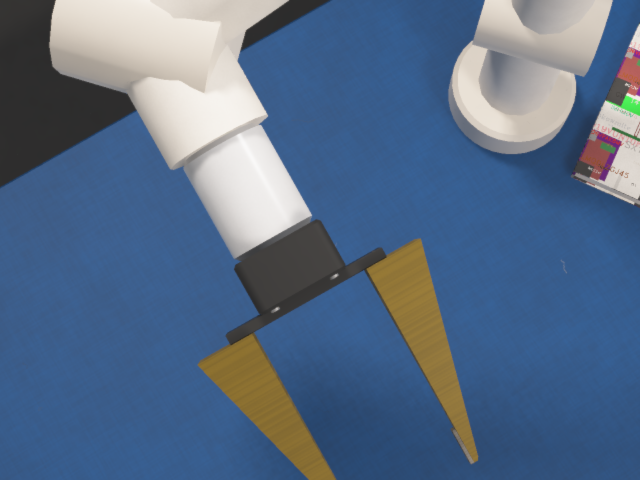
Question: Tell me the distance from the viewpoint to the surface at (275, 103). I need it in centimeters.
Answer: 104.9 centimeters

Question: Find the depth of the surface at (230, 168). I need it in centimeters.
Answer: 64.0 centimeters

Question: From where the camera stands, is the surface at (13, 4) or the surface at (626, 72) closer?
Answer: the surface at (626, 72)

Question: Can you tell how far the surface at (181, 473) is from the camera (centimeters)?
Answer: 96.1 centimeters

